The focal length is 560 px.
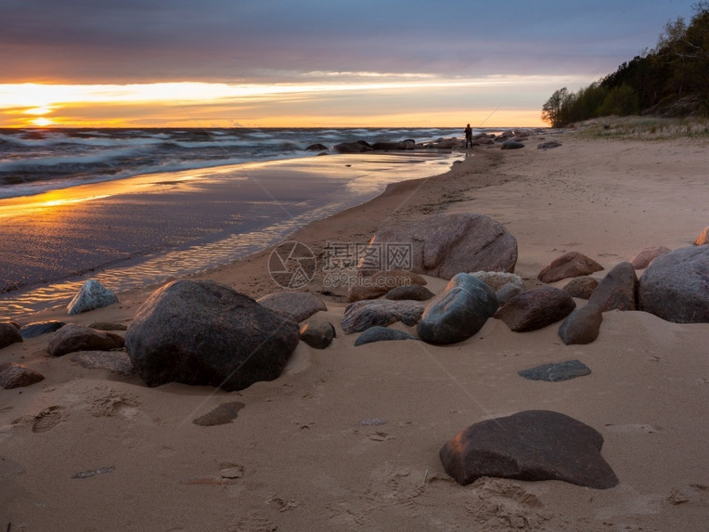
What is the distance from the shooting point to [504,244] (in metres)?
5.63

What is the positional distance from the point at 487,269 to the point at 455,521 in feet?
12.0

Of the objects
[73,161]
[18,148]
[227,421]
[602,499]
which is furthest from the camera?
[18,148]

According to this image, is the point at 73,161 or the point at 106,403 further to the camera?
the point at 73,161

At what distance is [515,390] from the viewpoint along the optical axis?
312 centimetres

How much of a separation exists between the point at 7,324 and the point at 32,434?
1.88 metres

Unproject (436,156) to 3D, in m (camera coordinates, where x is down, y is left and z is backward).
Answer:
(-5.70, -4.27, -29.38)

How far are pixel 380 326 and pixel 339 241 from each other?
413 cm

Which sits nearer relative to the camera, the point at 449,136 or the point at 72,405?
the point at 72,405

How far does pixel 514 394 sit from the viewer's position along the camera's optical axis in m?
3.07

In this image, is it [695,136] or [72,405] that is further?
[695,136]

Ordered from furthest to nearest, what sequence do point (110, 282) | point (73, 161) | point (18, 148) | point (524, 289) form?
point (18, 148) → point (73, 161) → point (110, 282) → point (524, 289)

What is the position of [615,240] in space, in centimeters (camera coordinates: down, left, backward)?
(-31, -311, -679)

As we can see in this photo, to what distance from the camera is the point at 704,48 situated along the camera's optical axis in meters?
30.6

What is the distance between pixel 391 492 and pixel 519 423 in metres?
0.68

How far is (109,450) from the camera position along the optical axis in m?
2.67

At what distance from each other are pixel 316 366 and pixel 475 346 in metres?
1.08

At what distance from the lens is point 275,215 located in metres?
10.6

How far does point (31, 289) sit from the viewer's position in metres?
6.02

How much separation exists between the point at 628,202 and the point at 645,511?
26.5ft

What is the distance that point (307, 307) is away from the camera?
4.64m

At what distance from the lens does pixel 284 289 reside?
602cm

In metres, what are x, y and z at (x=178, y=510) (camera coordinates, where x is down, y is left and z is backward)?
(0.97, 0.70, -2.22)
